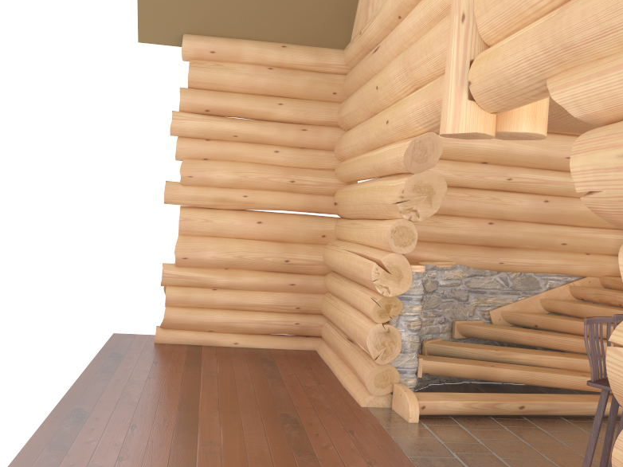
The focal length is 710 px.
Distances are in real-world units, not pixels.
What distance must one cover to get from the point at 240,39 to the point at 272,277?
343 centimetres

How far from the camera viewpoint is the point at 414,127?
21.1ft

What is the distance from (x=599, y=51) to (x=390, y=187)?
13.1 ft

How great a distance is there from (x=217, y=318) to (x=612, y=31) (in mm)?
7719

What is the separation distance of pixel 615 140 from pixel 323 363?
6854mm

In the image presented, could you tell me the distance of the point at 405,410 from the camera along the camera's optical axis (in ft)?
22.8

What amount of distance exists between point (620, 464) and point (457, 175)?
236 inches

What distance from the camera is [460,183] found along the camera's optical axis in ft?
28.4

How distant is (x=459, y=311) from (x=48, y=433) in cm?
499

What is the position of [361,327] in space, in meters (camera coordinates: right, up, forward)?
(0.54, -1.02, 7.62)

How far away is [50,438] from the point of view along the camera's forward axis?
18.7 feet

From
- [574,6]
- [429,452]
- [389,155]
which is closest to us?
[574,6]

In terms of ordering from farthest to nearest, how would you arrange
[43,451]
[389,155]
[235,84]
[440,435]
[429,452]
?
1. [235,84]
2. [389,155]
3. [440,435]
4. [429,452]
5. [43,451]

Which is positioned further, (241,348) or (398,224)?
(241,348)

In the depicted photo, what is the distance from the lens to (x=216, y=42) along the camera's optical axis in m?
9.93

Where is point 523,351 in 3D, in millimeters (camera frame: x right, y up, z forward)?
(2456, -1360, 8138)

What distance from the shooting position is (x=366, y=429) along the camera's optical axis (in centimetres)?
653

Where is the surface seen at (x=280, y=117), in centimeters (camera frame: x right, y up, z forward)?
(-44, 166, 1012)

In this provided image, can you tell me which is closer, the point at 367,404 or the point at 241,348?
the point at 367,404

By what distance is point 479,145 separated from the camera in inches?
338

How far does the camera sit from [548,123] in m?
7.11

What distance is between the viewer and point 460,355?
814 centimetres

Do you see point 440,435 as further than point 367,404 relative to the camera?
No
